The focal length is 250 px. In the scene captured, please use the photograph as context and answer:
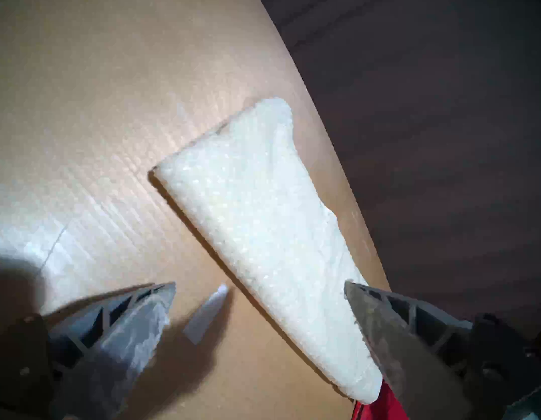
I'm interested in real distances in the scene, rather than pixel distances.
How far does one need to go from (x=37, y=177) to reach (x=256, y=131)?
15.5 centimetres

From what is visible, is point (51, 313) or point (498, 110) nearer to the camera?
point (51, 313)

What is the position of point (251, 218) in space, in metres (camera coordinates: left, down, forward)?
(0.014, 0.006, 0.183)

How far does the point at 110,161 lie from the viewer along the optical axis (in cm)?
13.0

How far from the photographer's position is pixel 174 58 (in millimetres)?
185

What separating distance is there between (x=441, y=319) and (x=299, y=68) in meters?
0.964

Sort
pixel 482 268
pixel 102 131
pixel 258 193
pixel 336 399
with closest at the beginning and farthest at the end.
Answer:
pixel 102 131 < pixel 258 193 < pixel 336 399 < pixel 482 268

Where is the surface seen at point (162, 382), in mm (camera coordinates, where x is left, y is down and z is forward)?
(61, 97, 122)

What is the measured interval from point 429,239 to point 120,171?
1149 mm

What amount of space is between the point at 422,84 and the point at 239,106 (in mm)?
784

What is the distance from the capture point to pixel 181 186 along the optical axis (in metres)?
0.142

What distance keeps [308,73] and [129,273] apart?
93.0cm

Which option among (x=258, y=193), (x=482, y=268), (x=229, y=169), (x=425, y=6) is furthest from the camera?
(x=482, y=268)

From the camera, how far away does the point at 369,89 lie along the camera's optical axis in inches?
32.00

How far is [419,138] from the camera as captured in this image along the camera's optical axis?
82.6cm

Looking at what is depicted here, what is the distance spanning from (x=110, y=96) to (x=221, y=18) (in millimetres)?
188

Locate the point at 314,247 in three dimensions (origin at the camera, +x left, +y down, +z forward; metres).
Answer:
(-0.046, 0.039, 0.253)

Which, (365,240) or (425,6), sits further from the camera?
(425,6)

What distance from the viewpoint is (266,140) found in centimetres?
21.7

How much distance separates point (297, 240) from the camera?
230mm

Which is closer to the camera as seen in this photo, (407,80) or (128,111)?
(128,111)

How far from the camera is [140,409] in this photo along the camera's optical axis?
0.353 ft

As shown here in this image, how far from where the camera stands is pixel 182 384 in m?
0.130
